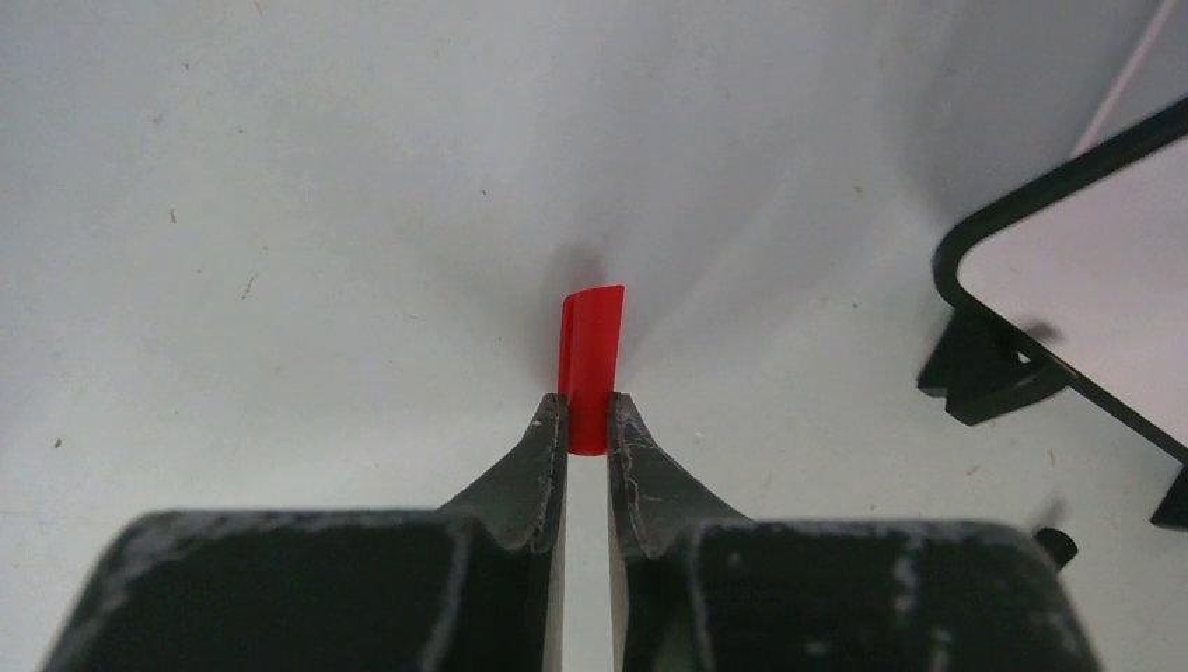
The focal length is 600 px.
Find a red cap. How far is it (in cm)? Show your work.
Position in the image: (590, 367)
Edges: (579, 454), (594, 289)
Size in pixels = √((594 - 579)² + (454 - 289)²) = 166 px
Real size ≈ 4.0 cm
Depth = focal length × real size / size in pixels = 600 × 4.0 / 166 = 14.5 cm
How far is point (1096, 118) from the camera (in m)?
0.19
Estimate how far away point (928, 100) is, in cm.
16.9
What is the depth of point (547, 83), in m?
0.14
